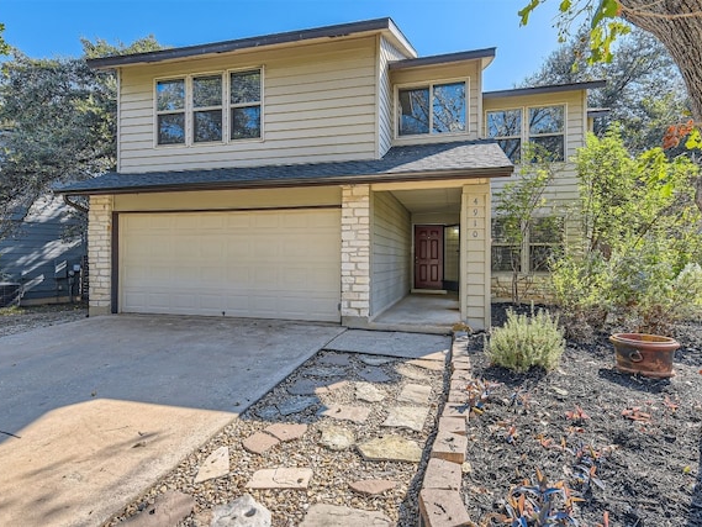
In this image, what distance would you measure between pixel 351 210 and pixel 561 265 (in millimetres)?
3729

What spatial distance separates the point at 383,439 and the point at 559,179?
26.8ft

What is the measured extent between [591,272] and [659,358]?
251 centimetres

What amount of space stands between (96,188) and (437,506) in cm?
772

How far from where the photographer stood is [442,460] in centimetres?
210

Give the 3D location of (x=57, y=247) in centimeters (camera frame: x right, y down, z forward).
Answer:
(-901, -50, 1190)

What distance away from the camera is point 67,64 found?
11209mm

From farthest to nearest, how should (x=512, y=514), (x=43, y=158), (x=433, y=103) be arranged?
1. (x=43, y=158)
2. (x=433, y=103)
3. (x=512, y=514)

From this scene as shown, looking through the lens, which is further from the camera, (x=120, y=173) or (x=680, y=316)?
(x=120, y=173)

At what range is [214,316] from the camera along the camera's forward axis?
731 cm

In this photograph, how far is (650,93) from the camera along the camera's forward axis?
1541 cm

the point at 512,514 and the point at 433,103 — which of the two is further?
the point at 433,103

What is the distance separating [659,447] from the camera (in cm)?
224

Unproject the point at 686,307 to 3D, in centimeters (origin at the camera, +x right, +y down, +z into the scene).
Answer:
(488, 64, 550)

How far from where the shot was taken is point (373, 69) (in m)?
6.78

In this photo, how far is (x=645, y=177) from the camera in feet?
23.3

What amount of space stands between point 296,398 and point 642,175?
7233 millimetres

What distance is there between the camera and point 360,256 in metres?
6.36

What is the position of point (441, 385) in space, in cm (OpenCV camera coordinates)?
(87, 118, 369)

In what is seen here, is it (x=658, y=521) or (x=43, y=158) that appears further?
(x=43, y=158)

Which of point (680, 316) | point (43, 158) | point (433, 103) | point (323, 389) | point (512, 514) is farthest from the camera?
point (43, 158)

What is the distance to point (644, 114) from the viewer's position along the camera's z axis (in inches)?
606

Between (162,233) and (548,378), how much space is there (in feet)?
23.2
